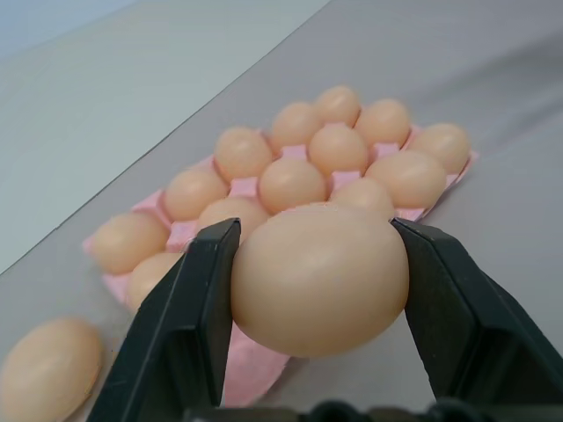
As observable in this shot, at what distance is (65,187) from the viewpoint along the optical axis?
0.910ft

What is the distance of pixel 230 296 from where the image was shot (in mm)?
87

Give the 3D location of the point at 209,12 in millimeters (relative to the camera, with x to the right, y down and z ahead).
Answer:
(-123, -343, 588)

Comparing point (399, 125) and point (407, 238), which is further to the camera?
point (399, 125)

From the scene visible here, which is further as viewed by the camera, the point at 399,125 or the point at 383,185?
the point at 399,125

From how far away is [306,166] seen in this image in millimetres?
205

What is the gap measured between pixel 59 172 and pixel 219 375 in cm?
29.2

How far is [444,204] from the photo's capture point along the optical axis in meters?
0.240

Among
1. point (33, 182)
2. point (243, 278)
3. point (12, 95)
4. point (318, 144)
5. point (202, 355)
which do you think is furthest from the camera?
point (12, 95)

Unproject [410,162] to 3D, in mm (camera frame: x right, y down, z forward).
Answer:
(73, -29, 198)

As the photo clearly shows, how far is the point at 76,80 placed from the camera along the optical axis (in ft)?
1.402

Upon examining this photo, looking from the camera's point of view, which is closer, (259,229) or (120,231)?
(259,229)

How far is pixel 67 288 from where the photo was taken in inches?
8.24

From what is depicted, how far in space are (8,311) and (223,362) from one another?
0.643 feet

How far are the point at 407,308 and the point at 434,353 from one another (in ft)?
0.051

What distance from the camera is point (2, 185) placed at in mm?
285

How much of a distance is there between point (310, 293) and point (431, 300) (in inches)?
1.03

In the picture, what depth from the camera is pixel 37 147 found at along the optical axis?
12.75 inches

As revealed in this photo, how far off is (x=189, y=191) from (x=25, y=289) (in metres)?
0.122

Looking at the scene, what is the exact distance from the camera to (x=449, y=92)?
0.345 meters

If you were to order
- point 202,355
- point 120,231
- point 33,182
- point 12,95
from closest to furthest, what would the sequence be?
point 202,355 < point 120,231 < point 33,182 < point 12,95

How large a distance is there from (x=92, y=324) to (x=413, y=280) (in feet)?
0.589

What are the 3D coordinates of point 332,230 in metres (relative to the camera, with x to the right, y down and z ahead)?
(0.012, 0.004, 0.085)
